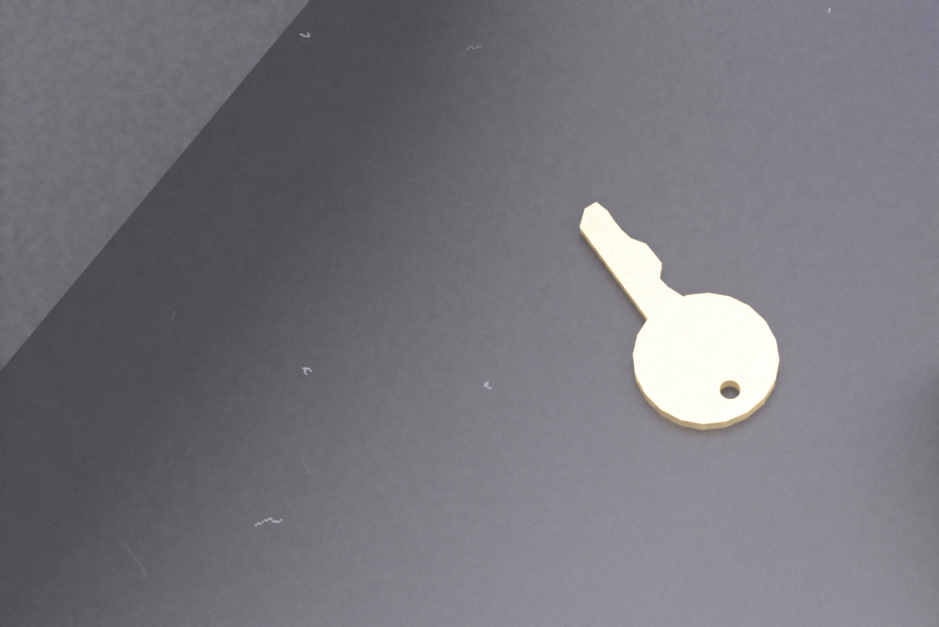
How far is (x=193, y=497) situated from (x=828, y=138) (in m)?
0.145

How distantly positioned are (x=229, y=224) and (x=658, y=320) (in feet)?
0.302

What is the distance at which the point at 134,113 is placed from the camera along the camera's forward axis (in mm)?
317

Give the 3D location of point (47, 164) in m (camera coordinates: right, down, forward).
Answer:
(-0.081, -0.028, 0.301)

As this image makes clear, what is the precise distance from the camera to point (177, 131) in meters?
0.333

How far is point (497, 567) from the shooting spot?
11.29 inches

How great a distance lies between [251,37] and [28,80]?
0.216ft

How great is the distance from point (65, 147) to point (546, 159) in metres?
0.096

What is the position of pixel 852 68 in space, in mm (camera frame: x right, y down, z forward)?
(79, -50, 325)

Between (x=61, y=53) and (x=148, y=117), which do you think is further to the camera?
(x=148, y=117)

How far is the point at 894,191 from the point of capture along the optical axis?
1.021ft

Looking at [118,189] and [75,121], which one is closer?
[75,121]

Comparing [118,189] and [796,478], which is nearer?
[796,478]

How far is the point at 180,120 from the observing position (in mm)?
331

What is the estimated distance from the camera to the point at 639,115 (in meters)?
0.327

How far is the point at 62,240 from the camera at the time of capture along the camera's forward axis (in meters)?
0.316

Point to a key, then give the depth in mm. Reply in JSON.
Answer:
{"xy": [687, 337], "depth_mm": 299}

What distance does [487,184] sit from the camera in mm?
324
